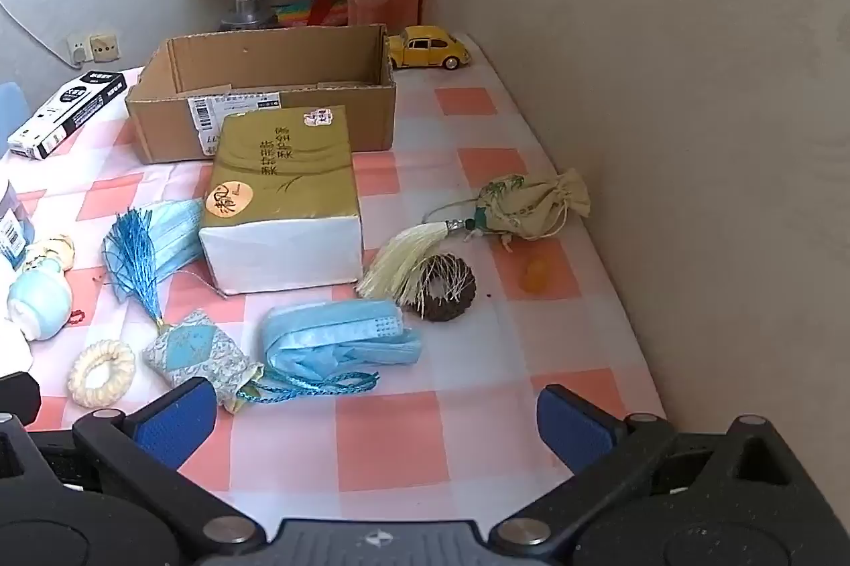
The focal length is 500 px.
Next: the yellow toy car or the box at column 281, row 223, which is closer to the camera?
the box
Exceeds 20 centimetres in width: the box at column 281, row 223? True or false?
false
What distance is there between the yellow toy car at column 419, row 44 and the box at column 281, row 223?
34.2 centimetres
